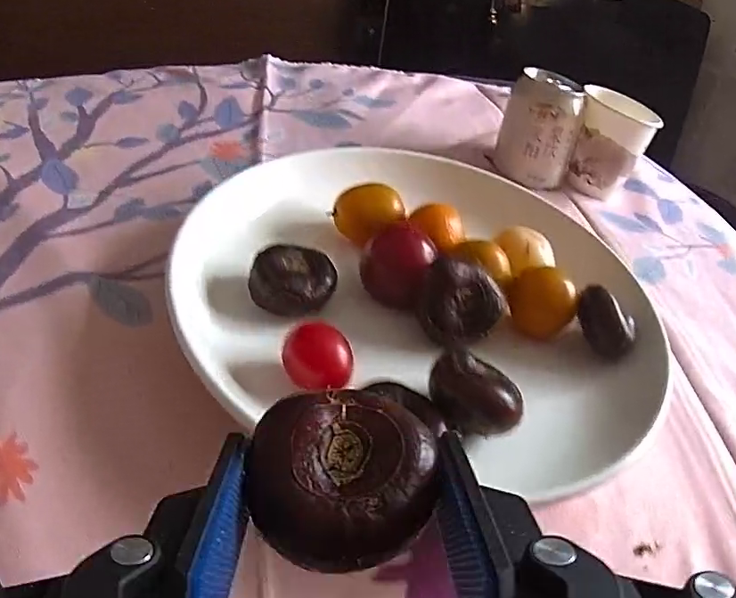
Check the photo: how much farther is the spot at pixel (192,244) than the spot at pixel (318,543)? Roughly is fine. Answer: 6 inches
Say how much deeper the spot at pixel (728,190) sits than the spot at pixel (627,311). Roughly is fine. Answer: 41 inches
Next, the distance between the spot at pixel (525,361) and the spot at pixel (318,543). Roughly is fine. Answer: 8 inches
Depth of the spot at pixel (525,361) from the viewer? Roughly is fine. Answer: 11 inches
The spot at pixel (57,236) or the spot at pixel (12,375), which one's closer? Answer: the spot at pixel (12,375)
dist the spot at pixel (192,244) to the spot at pixel (12,375)? Roughly is fine. Answer: 4 inches
